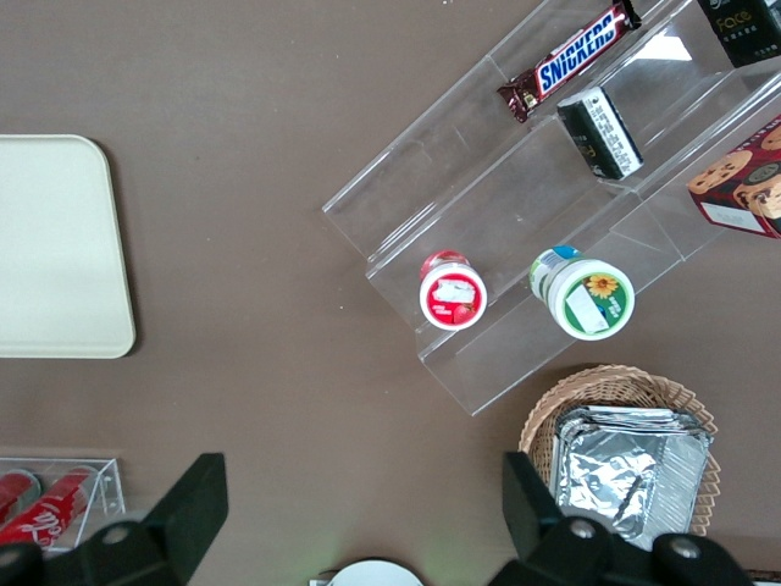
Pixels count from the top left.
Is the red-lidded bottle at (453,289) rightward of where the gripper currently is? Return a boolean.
True
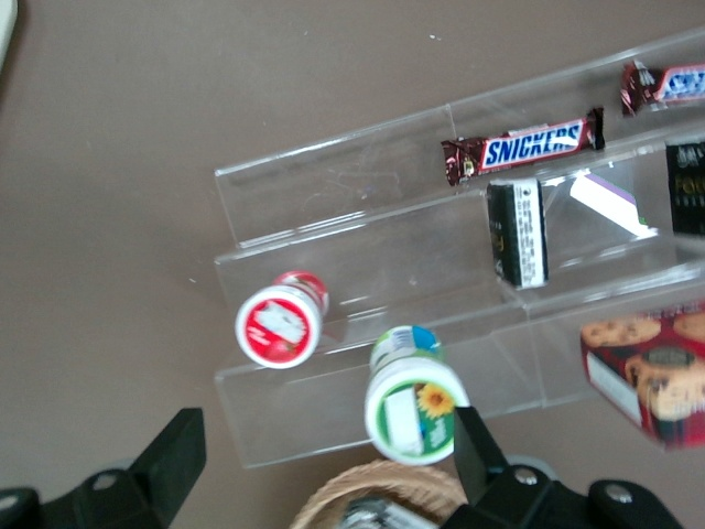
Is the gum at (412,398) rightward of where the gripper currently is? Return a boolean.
True
